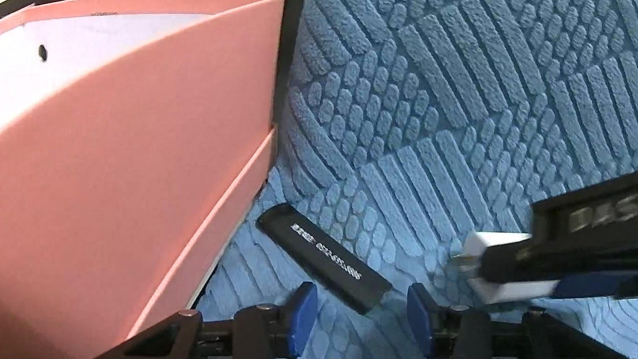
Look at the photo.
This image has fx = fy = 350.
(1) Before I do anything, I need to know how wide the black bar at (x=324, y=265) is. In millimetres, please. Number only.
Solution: 24
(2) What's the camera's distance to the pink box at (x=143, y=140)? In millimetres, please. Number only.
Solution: 97
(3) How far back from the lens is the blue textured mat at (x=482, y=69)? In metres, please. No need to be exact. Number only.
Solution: 0.17
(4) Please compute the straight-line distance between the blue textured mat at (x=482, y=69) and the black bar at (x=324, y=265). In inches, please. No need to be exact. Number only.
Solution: 5
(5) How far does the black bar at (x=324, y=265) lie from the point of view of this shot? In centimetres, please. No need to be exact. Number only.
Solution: 18
